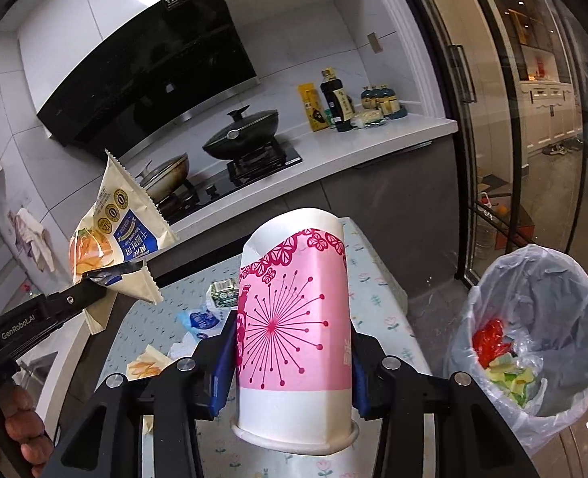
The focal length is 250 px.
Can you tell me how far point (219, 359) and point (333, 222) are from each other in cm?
6.7

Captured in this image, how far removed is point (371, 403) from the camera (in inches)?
2.38

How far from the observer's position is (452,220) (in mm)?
869

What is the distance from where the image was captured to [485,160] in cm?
67.0

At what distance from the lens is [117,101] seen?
76.3 centimetres

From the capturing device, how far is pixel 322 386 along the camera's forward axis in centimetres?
6.6

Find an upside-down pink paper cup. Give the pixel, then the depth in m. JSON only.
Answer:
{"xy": [293, 327], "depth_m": 0.077}

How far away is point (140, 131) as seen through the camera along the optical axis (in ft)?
3.230

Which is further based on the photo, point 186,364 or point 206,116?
point 206,116

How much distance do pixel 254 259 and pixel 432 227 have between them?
0.955m

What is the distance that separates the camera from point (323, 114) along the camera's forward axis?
109.6 centimetres

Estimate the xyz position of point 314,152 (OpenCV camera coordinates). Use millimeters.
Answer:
(71, -298, 823)

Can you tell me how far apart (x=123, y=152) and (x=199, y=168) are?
1.443 feet

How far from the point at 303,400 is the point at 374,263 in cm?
35.2

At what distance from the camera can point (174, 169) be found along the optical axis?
870 millimetres

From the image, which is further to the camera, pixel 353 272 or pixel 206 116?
pixel 206 116

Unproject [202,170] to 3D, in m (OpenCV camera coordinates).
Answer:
(-0.479, -0.363, 1.220)

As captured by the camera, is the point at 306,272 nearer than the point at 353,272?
Yes
